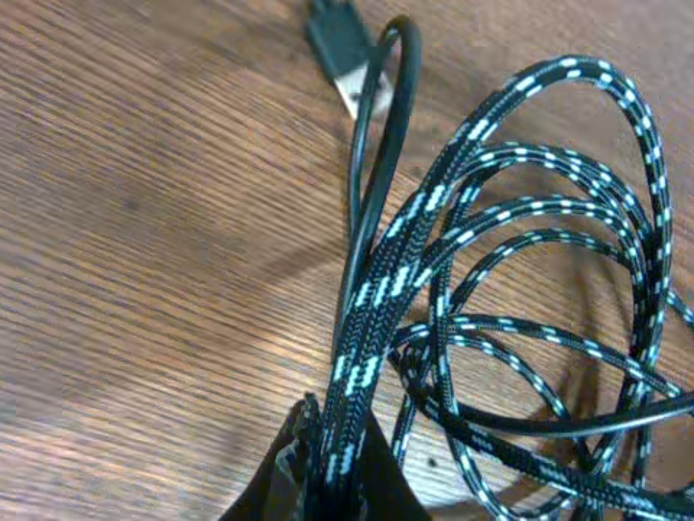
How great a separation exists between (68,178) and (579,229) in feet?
0.493

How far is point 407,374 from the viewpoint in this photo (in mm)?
124

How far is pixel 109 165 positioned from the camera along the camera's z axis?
11.0 cm

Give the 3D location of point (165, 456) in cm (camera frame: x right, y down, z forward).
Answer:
(-4.4, 4.7, 11.1)

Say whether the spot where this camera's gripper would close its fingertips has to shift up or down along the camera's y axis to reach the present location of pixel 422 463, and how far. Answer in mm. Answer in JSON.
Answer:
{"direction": "down", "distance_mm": 24}

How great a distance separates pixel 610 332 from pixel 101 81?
0.170m

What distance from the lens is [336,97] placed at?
13.0 centimetres

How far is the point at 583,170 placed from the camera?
0.131m

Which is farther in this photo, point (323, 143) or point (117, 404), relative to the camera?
point (323, 143)

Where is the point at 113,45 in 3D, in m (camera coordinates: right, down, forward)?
(-0.056, -0.052, 0.112)

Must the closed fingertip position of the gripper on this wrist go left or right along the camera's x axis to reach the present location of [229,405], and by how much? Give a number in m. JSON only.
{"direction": "left", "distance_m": 0.028}

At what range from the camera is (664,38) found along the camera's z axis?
176 mm

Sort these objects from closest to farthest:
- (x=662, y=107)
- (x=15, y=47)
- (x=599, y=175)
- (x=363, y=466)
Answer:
(x=363, y=466) → (x=15, y=47) → (x=599, y=175) → (x=662, y=107)

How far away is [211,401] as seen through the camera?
0.116m

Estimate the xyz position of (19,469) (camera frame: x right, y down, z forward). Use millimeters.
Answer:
(-72, 46, 101)

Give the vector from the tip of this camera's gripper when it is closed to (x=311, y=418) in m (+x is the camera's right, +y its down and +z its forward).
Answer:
(-0.004, -0.006, -0.012)

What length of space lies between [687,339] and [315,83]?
0.161m

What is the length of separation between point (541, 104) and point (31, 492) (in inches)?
6.95

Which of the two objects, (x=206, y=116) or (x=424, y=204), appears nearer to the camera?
(x=424, y=204)

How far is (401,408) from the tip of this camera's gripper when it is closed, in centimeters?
4.0

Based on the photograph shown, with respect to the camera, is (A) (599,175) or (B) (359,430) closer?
(B) (359,430)

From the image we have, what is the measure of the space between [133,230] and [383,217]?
0.065 m

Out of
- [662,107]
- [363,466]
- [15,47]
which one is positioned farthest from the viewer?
[662,107]

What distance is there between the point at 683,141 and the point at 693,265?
0.154 ft

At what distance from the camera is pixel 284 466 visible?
0.066 metres

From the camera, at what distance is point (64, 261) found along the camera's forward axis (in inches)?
4.17

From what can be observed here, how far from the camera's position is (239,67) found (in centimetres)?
12.2
